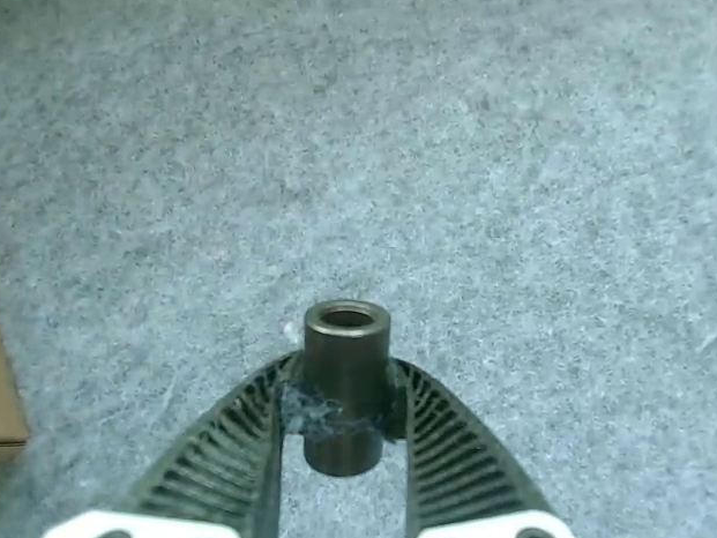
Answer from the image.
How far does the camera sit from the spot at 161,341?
21.9 centimetres.
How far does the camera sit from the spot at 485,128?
22.8 centimetres.
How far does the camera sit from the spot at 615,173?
21.3 centimetres.
